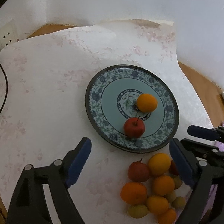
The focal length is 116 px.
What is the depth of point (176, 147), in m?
0.095
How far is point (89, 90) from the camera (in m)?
0.180
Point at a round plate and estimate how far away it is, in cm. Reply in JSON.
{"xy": [97, 85], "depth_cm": 19.6}
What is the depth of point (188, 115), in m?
0.257
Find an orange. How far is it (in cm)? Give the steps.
Position in the image: (146, 103)
Opposite edges: (137, 98), (156, 108)
Size in the image = √((156 − 137)² + (108 − 98)²) = 21 px
Physical size ≈ 3.7 cm
Depth = focal length × physical size / size in the image = 116 × 3.7 / 21 = 20.4 cm
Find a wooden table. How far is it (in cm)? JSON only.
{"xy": [206, 85], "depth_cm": 37.5}
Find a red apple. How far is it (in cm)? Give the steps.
Position in the image: (134, 127)
Opposite edges: (123, 128), (145, 127)
Size in the image = √((145 − 123)² + (128 − 127)²) = 22 px
Physical size ≈ 3.1 cm
Depth = focal length × physical size / size in the image = 116 × 3.1 / 22 = 16.3 cm
